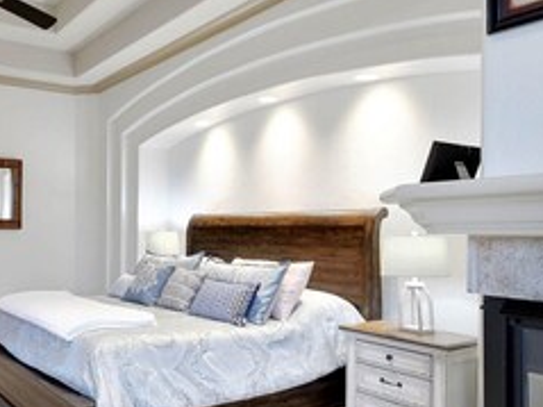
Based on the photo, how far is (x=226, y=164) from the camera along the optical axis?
5040 mm

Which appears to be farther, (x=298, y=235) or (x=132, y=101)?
(x=132, y=101)

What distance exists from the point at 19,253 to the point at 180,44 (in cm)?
268

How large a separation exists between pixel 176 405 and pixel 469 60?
2.40 meters

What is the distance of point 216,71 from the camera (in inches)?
183

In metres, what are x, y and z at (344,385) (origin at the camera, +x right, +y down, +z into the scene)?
(0.40, 1.15, 3.70)

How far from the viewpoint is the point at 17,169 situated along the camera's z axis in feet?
17.5

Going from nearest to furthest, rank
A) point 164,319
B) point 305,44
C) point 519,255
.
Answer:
point 519,255, point 164,319, point 305,44

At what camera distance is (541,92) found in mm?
1553

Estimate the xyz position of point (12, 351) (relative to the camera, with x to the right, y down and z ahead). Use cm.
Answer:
(-157, 90, 307)

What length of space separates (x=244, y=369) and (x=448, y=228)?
1755mm

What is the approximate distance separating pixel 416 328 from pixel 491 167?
2.05 metres

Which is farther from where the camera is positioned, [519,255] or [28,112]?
[28,112]

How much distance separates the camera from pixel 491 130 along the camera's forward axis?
5.29ft

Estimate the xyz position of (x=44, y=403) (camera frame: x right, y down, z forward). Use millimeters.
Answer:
(-1154, 1021, 2590)

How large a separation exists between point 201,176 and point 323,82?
1581 millimetres

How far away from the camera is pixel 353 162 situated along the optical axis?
13.6 feet

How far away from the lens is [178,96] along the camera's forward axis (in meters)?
4.95

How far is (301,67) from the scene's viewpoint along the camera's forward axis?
415 cm

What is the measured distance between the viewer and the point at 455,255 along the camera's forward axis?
11.6 ft

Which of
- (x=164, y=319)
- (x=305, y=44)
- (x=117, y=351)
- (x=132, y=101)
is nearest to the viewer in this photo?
(x=117, y=351)

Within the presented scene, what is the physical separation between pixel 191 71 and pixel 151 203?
1366 mm

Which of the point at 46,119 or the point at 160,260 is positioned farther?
the point at 46,119
